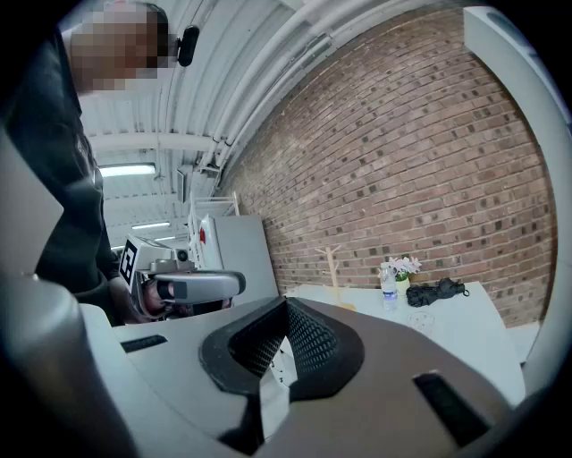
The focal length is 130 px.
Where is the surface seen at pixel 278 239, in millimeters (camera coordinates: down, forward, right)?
(76, 1376, -88)

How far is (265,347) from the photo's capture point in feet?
0.255

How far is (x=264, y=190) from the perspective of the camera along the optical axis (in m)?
1.440

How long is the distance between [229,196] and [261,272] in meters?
1.607

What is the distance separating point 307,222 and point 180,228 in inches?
167.17

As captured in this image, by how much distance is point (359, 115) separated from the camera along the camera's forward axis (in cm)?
63.2

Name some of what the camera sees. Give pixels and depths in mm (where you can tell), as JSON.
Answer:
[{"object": "glass cup", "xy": [422, 321]}, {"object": "tree", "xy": [332, 267], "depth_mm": 611}]

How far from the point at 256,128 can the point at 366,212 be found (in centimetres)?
163.1

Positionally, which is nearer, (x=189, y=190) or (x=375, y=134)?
(x=375, y=134)

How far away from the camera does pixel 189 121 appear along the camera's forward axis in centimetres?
127.2

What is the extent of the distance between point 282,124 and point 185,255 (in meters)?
1.435

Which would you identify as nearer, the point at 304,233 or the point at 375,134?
the point at 375,134

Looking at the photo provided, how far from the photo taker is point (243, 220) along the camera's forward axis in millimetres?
1298

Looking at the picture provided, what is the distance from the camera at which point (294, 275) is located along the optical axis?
126.3 cm

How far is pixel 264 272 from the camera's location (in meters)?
1.327

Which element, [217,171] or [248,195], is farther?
[217,171]

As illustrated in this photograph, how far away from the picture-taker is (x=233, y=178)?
204.2 cm

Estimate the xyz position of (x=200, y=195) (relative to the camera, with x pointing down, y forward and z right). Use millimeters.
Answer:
(-834, 2723, -1973)
